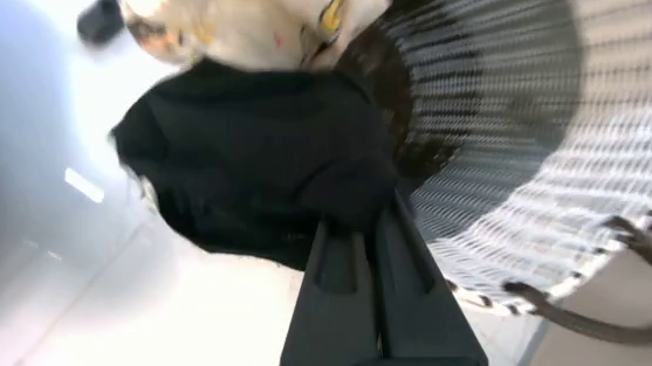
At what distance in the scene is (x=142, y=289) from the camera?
1.973 feet

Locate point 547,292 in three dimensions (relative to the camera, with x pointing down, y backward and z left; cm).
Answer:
(8.6, -29.0, -17.3)

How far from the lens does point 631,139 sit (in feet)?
1.388

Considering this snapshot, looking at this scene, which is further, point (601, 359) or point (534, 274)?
point (601, 359)

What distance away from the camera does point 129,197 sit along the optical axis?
0.580m

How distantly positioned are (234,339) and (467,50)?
636mm

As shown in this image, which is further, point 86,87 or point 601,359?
point 601,359

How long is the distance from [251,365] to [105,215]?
1.196ft

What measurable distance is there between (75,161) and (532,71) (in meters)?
0.682

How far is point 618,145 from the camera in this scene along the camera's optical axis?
42.8cm

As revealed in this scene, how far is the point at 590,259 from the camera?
12.32 inches

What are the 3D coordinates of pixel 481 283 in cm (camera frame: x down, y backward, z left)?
(8.3, -30.7, -12.8)

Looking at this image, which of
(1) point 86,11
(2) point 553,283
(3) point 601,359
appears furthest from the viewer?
(3) point 601,359

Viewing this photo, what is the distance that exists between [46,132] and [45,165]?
47 millimetres

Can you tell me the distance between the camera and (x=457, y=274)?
33.4 centimetres

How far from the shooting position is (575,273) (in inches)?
11.98

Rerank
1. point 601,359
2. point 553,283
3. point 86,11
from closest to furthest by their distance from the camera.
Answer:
point 553,283
point 86,11
point 601,359

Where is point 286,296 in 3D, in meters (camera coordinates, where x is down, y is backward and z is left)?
(0.210, -0.694, 0.072)

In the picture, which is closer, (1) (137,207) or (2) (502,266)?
(2) (502,266)

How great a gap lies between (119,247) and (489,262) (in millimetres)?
528

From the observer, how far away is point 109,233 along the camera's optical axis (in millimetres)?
576

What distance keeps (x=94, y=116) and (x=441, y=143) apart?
54.7cm

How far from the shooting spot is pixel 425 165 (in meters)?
0.633
